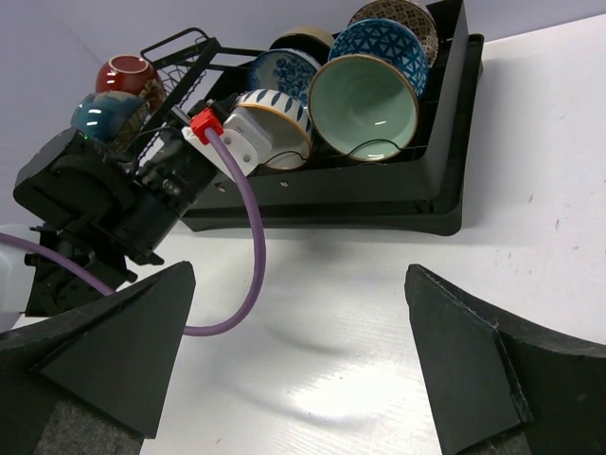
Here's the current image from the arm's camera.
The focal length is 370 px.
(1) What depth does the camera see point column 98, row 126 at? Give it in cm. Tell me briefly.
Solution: Relative to the camera, point column 98, row 126 sits at a depth of 49.9 cm.
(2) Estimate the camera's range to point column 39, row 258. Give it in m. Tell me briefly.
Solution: Looking through the camera, point column 39, row 258 is about 0.297 m away.
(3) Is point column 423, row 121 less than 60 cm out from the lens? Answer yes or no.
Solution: Yes
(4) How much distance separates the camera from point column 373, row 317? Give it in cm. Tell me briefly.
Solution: From the viewpoint of this photo, point column 373, row 317 is 36.6 cm away.
